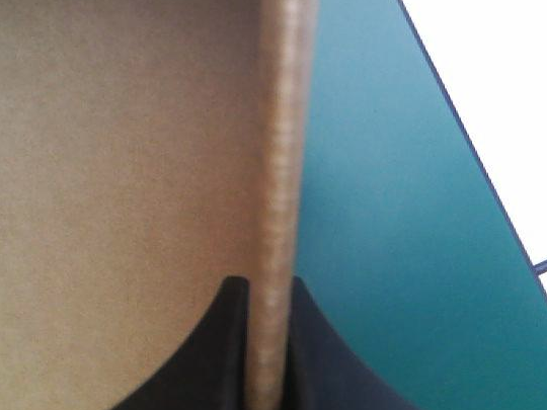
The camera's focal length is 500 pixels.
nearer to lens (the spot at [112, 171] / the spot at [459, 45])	the spot at [112, 171]
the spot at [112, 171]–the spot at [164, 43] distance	1.8 inches
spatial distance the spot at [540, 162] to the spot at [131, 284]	7.2 inches
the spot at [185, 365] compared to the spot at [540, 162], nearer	the spot at [185, 365]
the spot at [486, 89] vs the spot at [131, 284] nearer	the spot at [131, 284]
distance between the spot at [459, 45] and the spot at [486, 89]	0.9 inches
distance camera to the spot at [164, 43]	5.9 inches
